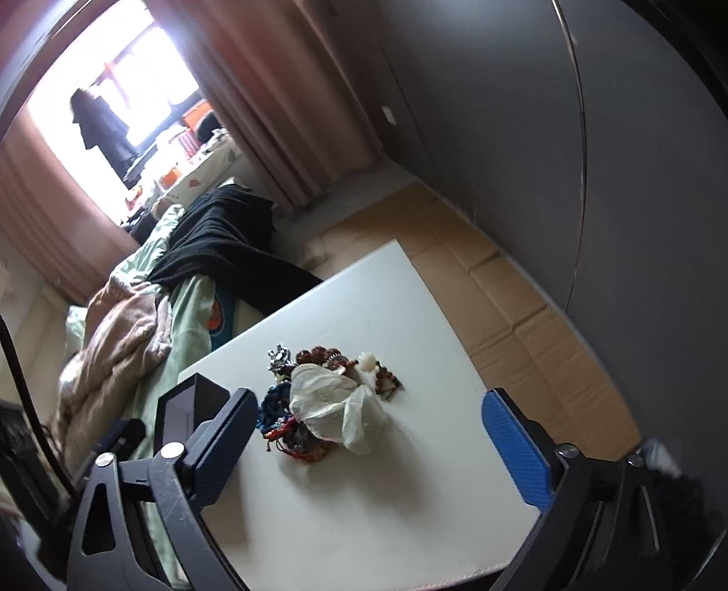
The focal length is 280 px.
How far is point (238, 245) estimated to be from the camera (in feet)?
2.629

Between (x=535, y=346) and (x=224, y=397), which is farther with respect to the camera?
(x=535, y=346)

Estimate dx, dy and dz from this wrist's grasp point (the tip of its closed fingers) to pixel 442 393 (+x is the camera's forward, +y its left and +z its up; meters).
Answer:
(0.088, -0.060, -0.030)

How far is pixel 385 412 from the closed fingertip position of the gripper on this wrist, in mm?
115

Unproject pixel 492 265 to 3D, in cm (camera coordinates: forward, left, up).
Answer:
(79.8, -38.2, 14.7)

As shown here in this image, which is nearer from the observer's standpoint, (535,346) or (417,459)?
(417,459)

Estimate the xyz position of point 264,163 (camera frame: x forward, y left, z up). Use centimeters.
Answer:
(128.5, 56.1, 80.4)

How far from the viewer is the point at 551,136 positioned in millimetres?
329

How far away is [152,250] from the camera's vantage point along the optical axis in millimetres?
945

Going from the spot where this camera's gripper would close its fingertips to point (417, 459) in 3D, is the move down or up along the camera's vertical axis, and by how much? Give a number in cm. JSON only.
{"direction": "down", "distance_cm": 7.8}

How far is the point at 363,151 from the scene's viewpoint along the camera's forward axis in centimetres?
140.3

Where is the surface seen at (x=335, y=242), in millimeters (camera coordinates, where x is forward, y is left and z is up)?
(1235, 147, 318)

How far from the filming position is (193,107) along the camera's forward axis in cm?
153.3

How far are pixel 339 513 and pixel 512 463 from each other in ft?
0.592

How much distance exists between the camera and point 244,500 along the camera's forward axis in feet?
0.751

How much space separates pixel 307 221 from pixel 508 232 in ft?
3.627

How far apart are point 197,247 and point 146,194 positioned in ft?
6.087

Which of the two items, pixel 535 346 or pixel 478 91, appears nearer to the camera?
pixel 478 91

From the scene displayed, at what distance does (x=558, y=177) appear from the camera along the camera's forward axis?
0.380 m

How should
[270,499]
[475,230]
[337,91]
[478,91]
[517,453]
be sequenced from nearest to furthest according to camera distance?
1. [517,453]
2. [270,499]
3. [478,91]
4. [475,230]
5. [337,91]

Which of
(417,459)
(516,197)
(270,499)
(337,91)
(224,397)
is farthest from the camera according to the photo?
(337,91)

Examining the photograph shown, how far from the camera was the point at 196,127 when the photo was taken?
126.1cm

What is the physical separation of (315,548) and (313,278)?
0.941 metres

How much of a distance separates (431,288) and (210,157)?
144.5 cm

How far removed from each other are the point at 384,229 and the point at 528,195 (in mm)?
689

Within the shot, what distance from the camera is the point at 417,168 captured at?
1.165 metres

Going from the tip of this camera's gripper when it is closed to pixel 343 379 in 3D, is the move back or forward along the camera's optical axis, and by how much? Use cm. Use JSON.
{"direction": "forward", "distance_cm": 9.9}
